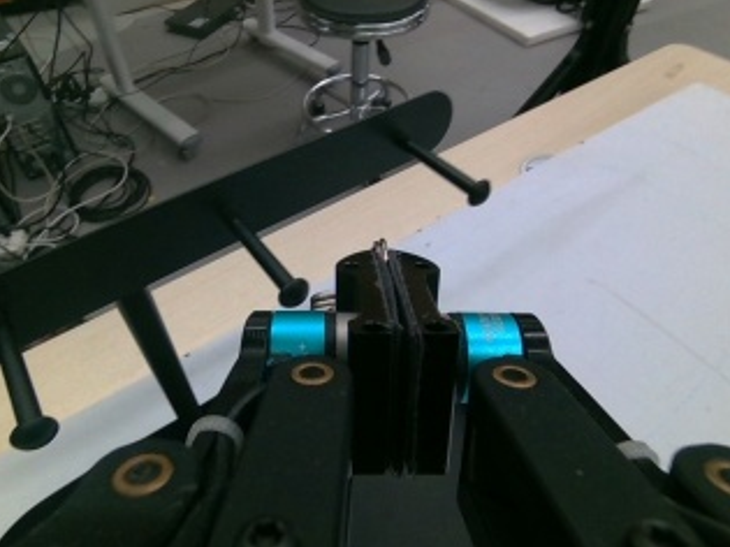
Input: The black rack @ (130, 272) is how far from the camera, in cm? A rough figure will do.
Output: 14 centimeters.
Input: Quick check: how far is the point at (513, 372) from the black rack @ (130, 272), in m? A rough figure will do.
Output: 0.11 meters.
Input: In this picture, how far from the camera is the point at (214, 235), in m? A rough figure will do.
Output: 0.15 meters.
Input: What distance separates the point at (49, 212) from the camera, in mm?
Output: 1355 millimeters.
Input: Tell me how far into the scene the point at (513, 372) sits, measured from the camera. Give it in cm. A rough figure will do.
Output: 7 centimeters.
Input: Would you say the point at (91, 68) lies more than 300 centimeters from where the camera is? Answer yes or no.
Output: No.
